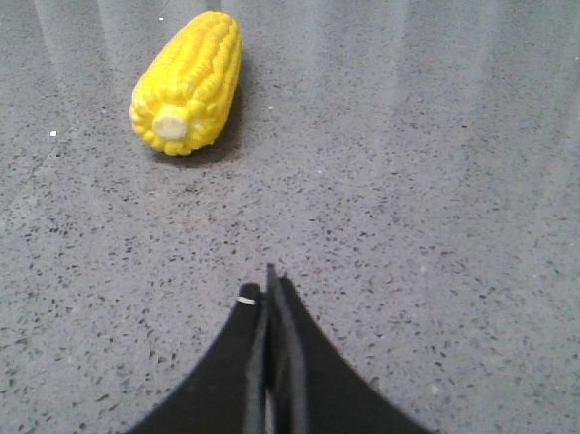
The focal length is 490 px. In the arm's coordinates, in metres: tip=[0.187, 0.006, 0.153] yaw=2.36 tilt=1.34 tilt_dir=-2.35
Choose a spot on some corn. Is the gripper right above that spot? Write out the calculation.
Corn: at (182, 97)
Spot straight below the gripper: (280, 430)
Error right in the image ≈ -0.041 m
Error up in the image ≈ 0.142 m
Image right, in the arm's axes = (cos(yaw), sin(yaw)) = (cos(2.36), sin(2.36)) = (-0.710, 0.704)
Image up, in the arm's axes = (-sin(yaw), cos(yaw)) = (-0.704, -0.710)
Move = error right * image right + error up * image up = -0.041 * (-0.710, 0.704) + 0.142 * (-0.704, -0.710) = (-0.071, -0.130) m
New position = tip + move = (0.187, 0.006) + (-0.071, -0.130) = (0.116, -0.124) m
Length of the move = sqrt((-0.071)^2 + (-0.130)^2) = 0.148 m
Lined up (within 0.02 m)? 0.148 >= 0.02, so no
